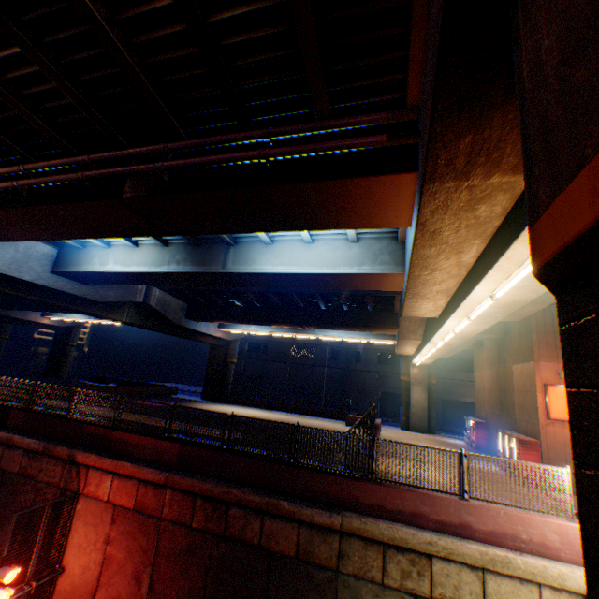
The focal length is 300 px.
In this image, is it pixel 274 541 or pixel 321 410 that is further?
pixel 321 410

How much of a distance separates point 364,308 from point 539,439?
11.8 metres

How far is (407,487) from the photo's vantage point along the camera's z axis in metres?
8.83

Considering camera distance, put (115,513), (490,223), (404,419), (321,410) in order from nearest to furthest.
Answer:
1. (490,223)
2. (115,513)
3. (404,419)
4. (321,410)

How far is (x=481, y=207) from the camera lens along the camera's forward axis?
507 centimetres

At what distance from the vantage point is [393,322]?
21.1 metres

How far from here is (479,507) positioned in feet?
26.5

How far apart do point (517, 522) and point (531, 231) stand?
9.34m

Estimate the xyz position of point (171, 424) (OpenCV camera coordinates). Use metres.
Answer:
(-4.82, 4.71, 11.30)

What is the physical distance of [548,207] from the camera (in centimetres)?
188

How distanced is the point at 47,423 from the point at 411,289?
15.8 m

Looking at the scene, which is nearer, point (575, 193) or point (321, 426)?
point (575, 193)

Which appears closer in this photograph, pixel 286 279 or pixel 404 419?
pixel 286 279

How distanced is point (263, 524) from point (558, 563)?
7.64 meters

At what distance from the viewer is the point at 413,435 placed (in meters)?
25.2

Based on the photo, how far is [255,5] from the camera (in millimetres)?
4844

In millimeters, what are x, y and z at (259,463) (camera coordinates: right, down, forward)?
(-1323, 5463, 9961)

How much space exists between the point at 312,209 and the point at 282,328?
22.6m

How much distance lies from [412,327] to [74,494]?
1749cm

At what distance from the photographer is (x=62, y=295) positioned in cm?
1770

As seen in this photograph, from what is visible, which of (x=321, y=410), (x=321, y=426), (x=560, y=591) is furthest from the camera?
(x=321, y=410)

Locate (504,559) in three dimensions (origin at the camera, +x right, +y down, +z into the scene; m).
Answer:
(5.04, 6.40, 7.38)

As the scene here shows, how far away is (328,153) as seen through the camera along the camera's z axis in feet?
19.9
